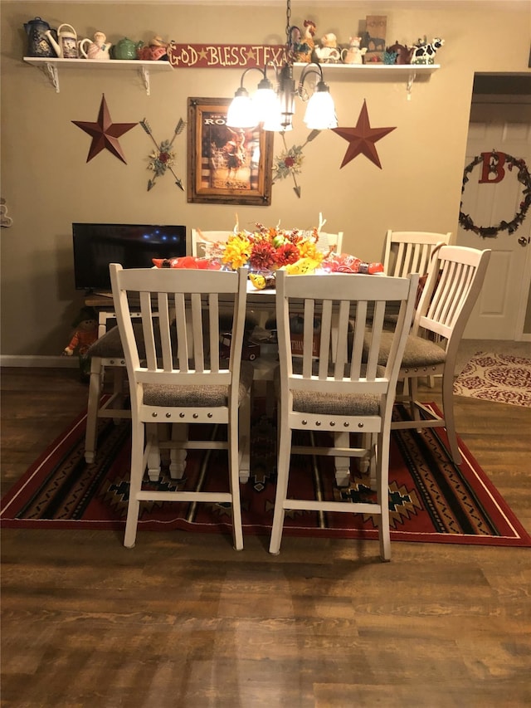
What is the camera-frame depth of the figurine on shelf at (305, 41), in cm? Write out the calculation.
Opposite edges: (311, 20), (302, 62)
Actual span across the view ≈ 26.6 cm
Span in pixels = √((311 − 302)² + (62 − 20)²) = 43 px
Focal length ≈ 550 px
Distance from the camera = focal length × actual span ÷ span in pixels = 550 × 26.6 ÷ 43 = 340.2 cm
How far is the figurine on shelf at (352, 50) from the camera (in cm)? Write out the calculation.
Opposite edges: (354, 36), (354, 64)
Actual span across the view ≈ 17.2 cm
Span in pixels = 64 − 36 = 28 px
Distance from the camera = focal length × actual span ÷ span in pixels = 550 × 17.2 ÷ 28 = 337.9 cm
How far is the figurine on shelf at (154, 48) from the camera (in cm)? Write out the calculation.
Opposite edges: (138, 50), (167, 50)
Actual span across the view ≈ 18.4 cm
Span in pixels = 167 − 138 = 29 px
Distance from the camera = focal length × actual span ÷ span in pixels = 550 × 18.4 ÷ 29 = 349.0 cm
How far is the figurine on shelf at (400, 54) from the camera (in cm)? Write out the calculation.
Opposite edges: (384, 53), (412, 53)
Actual span across the view ≈ 17.6 cm
Span in pixels = 412 − 384 = 28 px
Distance from the camera = focal length × actual span ÷ span in pixels = 550 × 17.6 ÷ 28 = 345.7 cm
